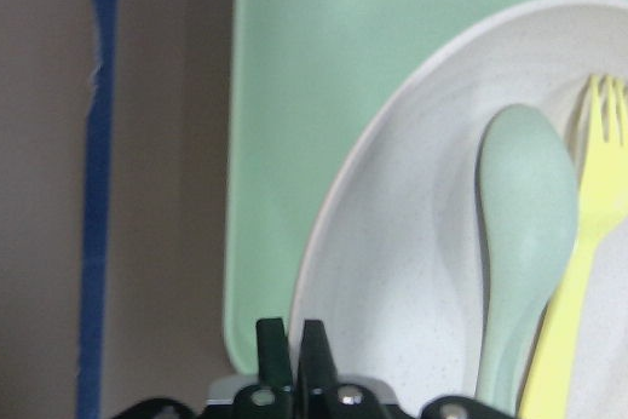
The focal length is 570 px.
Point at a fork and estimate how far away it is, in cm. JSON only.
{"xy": [605, 168], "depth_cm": 18.6}
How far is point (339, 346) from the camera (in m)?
0.173
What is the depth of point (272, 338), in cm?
14.2
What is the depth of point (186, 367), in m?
0.255
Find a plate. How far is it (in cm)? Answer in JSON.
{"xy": [392, 275], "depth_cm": 18.0}
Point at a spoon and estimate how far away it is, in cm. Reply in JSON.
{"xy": [526, 178], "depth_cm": 17.6}
